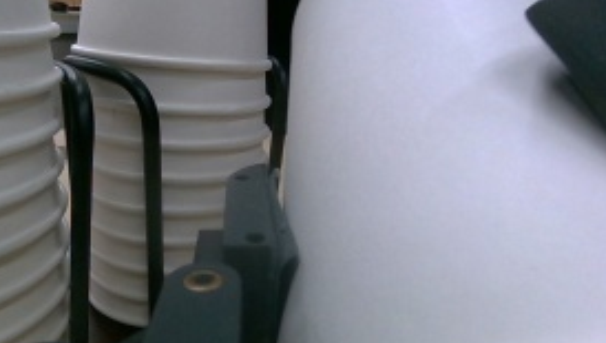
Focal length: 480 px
Prompt: How far into the scene is the spot at [593, 147], counting from the camera (centimetres)? Just the number.
Response: 6.8

Prompt: Please tell me the depth of the spot at [155, 341] as seen from the camera. I need it in centimetres. Just the number.
Response: 6.0

Prompt: How far away from the viewer does the spot at [89, 122] sit (centimetres)? Just the number.
Response: 14.6

Prompt: Would the spot at [456, 255] be more than 10 centimeters from the camera in this shot?
Response: nope

